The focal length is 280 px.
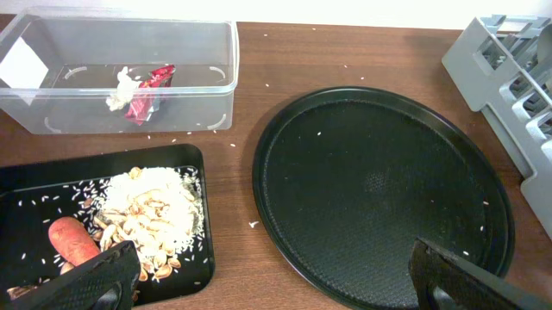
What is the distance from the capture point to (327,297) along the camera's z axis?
32.2cm

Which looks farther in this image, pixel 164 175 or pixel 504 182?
pixel 504 182

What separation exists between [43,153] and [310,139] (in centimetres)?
38.9

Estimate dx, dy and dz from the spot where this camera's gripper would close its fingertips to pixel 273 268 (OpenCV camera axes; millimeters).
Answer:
(-2, 101, 240)

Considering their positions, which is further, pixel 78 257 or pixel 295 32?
pixel 295 32

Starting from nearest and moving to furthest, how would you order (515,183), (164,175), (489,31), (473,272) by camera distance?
(473,272), (164,175), (515,183), (489,31)

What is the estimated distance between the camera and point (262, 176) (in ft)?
1.314

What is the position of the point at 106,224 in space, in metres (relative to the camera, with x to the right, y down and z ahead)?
(-0.205, 0.083, 0.335)

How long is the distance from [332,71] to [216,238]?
385 millimetres

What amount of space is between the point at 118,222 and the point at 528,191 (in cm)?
57.7

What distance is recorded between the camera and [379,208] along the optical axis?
15.33 inches

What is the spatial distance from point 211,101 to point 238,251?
0.199 meters

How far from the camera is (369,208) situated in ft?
1.274

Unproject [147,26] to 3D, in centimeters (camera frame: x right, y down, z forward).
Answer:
(-21.4, -21.5, 45.9)

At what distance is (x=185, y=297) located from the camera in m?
0.286

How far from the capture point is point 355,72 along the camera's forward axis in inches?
22.00

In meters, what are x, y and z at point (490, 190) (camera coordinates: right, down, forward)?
(0.320, 0.052, 0.414)

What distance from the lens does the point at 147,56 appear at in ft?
1.636

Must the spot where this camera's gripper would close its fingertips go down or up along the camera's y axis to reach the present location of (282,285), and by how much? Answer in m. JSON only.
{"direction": "down", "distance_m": 0.117}

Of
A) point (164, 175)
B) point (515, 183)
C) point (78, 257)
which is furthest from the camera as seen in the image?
point (515, 183)

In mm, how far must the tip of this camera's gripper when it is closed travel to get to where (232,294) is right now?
257

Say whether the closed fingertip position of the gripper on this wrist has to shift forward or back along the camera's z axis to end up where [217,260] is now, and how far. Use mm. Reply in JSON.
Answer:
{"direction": "forward", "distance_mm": 238}

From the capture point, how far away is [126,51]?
48.8 cm

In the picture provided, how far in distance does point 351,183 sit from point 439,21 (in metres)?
0.534

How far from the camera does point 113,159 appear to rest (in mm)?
359

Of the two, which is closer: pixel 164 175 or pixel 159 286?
pixel 159 286

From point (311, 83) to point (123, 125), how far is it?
12.84 inches
